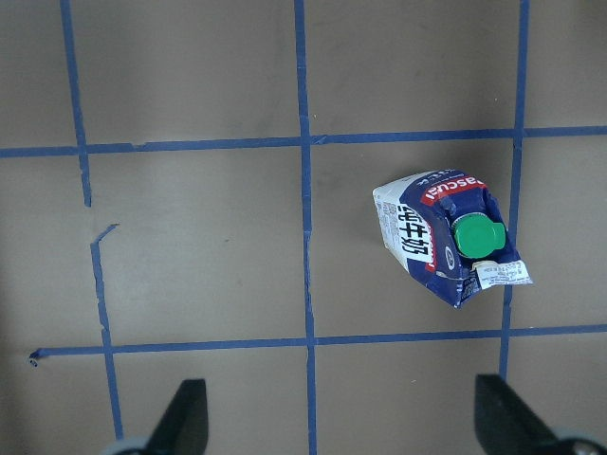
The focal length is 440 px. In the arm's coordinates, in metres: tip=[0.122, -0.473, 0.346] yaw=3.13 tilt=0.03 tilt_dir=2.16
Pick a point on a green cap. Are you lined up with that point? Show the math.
Green cap: at (479, 236)
Where the gripper would land: (311, 236)
Error right in the image ≈ 0.115 m
Error up in the image ≈ 0.027 m
Image right, in the arm's axes = (cos(yaw), sin(yaw)) = (cos(3.13), sin(3.13)) = (-1.000, 0.012)
Image up, in the arm's axes = (-sin(yaw), cos(yaw)) = (-0.012, -1.000)
Move = error right · image right + error up · image up = 0.115 · (-1.000, 0.012) + 0.027 · (-0.012, -1.000) = (-0.115, -0.026) m
New position = tip + move = (0.122, -0.473) + (-0.115, -0.026) = (0.007, -0.499) m
Length of the move = √((-0.115)² + (-0.026)²) = 0.118 m
Lined up (within 0.02 m)? 0.118 ≥ 0.02, so no
